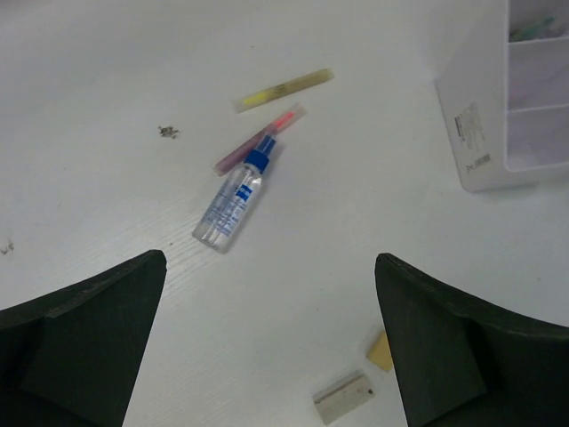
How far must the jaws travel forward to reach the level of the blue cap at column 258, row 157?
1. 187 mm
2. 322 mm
1. 187 mm
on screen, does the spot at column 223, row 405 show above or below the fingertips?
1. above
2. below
2. below
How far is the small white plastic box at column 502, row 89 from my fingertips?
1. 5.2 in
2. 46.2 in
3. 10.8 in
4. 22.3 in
3. 10.8 in
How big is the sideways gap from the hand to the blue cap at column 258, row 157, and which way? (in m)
left by 0.018 m
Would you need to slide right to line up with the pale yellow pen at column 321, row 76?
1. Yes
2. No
1. Yes
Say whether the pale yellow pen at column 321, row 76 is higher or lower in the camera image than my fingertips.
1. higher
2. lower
1. higher
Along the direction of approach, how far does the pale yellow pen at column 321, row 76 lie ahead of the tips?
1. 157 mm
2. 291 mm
2. 291 mm
